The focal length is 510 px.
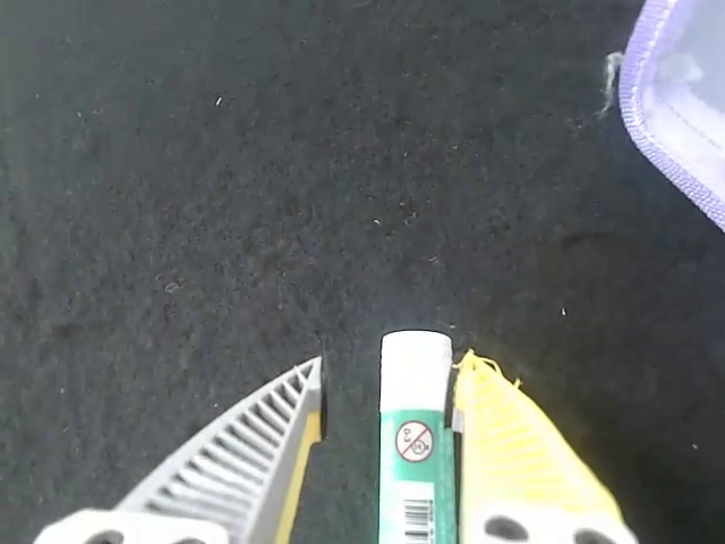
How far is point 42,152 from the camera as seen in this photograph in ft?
0.883

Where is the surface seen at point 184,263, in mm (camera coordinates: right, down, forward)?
(-69, -1, 213)

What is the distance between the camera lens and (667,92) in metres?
0.160

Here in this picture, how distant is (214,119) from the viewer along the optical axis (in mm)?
236

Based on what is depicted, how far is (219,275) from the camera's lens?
205mm

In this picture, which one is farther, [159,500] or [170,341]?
[170,341]

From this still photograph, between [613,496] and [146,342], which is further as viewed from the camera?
[146,342]

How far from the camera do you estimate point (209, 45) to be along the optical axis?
0.254m

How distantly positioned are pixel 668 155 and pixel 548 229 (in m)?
0.039

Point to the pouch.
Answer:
[680, 102]

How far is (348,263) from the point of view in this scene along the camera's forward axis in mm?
187

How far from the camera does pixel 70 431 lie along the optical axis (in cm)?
20.2

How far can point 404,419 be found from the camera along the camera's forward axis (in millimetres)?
138

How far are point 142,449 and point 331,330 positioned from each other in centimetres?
8.3

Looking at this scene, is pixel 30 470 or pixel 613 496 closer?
pixel 613 496

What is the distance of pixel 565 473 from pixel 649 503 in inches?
2.69

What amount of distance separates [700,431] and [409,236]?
10.1cm

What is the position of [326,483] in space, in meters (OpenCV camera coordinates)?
(-0.008, 0.069, 0.165)
